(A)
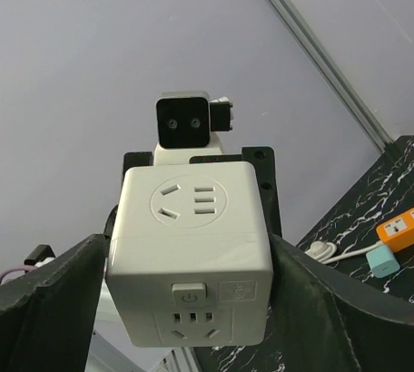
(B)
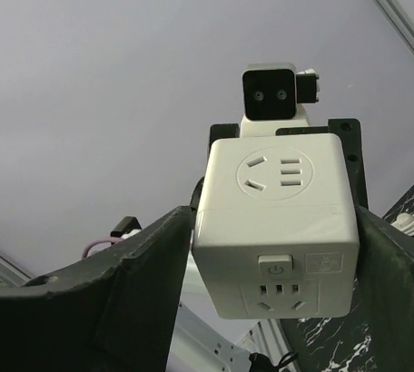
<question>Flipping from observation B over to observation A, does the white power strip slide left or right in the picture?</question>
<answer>Left</answer>
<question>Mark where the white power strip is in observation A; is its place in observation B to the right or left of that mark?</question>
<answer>Right</answer>
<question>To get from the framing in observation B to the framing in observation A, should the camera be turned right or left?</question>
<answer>Right</answer>
